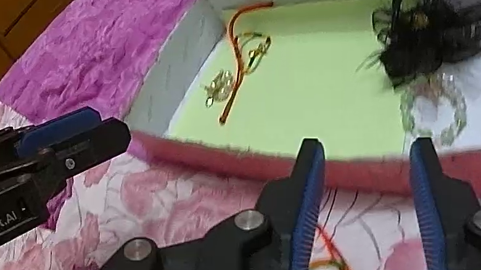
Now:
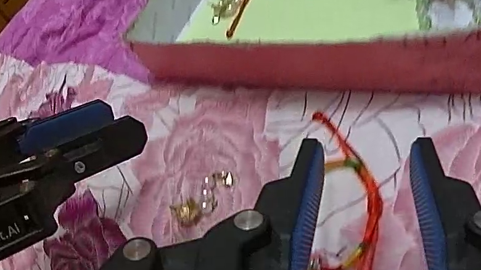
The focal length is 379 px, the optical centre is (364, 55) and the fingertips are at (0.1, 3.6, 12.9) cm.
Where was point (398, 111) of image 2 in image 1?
[379, 212]
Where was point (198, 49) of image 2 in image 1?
[192, 148]
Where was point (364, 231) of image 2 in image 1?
out of view
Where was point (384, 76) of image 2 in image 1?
[367, 182]
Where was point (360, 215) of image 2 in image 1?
out of view
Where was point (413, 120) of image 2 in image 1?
[393, 222]
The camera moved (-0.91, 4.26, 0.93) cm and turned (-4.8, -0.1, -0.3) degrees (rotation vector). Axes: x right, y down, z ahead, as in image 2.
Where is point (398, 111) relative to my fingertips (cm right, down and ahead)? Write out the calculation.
Match in image 1: (379, 212)
Lens distortion: too large to triangulate
Depth ≈ 19.8 cm
Right of the camera = (x - centre x) × depth / focal length = (398 - 364) × 19.8 / 379 = 1.8 cm
Down from the camera = (y - centre y) × depth / focal length = (111 - 55) × 19.8 / 379 = 2.9 cm
Offset = (right, down, depth) - fingertips = (1.8, 2.9, 19.8) - (0.1, 3.6, 12.9) = (1.7, -0.7, 6.9) cm
Would closing now pinch that exact spot? no
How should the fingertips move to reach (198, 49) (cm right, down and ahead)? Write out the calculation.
Match in image 1: (192, 148)
Lens distortion: too large to triangulate
Depth ≈ 20.9 cm
Right of the camera ≈ -9.8 cm
Down from the camera ≈ -0.4 cm
Offset = (right, down, depth) - fingertips = (-9.8, -0.4, 20.9) - (0.1, 3.6, 12.9) = (-9.9, -4.0, 8.0) cm
Would closing now pinch that exact spot? no
